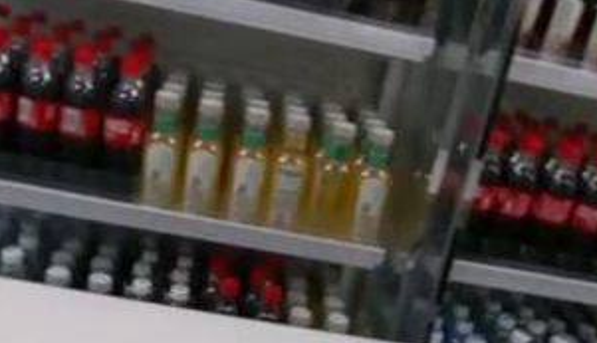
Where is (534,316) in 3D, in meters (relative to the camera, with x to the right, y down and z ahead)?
(0.490, 0.302, 1.367)

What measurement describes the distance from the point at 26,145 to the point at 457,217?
69.8 centimetres

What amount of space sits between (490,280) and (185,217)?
0.548 meters

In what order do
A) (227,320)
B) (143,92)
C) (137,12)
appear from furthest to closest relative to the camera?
(137,12)
(143,92)
(227,320)

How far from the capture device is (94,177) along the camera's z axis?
107.7cm

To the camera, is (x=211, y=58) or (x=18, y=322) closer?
(x=18, y=322)

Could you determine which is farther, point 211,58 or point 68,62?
point 211,58

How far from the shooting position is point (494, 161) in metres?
1.144

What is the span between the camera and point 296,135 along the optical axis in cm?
110.1

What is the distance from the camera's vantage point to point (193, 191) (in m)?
1.090

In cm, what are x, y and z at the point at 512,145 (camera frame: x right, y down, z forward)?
(37.7, -4.4, 118.2)

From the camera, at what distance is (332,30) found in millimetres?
1044

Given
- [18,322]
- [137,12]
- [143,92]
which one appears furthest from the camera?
[137,12]

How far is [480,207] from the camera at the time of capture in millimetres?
1152

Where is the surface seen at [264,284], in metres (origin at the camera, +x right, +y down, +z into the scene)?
(-0.062, 0.204, 1.167)

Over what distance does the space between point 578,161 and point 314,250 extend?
49.3 centimetres

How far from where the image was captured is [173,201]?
1.095 metres

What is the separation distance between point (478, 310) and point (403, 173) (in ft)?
1.332

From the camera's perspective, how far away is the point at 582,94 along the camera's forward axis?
1134 mm

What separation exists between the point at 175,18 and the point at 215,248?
470 mm

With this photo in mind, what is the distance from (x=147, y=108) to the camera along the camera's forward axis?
3.532 ft

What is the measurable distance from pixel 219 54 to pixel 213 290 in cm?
50.3

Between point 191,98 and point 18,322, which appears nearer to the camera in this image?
point 18,322
